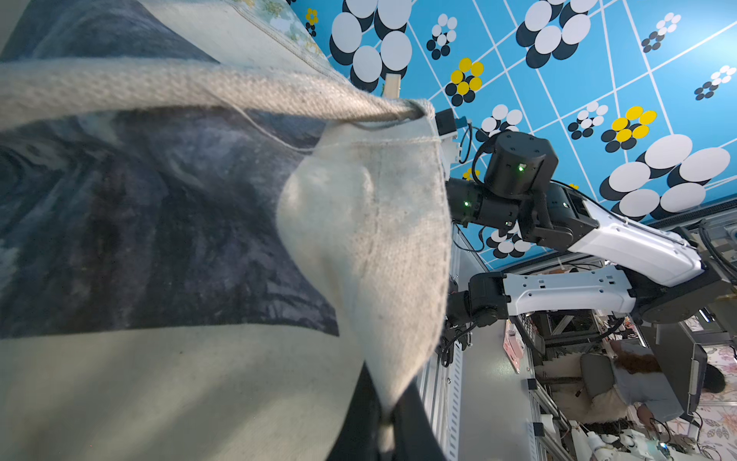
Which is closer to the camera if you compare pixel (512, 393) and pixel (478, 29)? pixel (478, 29)
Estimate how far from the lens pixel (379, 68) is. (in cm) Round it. 65
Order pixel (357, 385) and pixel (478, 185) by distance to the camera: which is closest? pixel (357, 385)
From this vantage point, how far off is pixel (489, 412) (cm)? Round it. 59
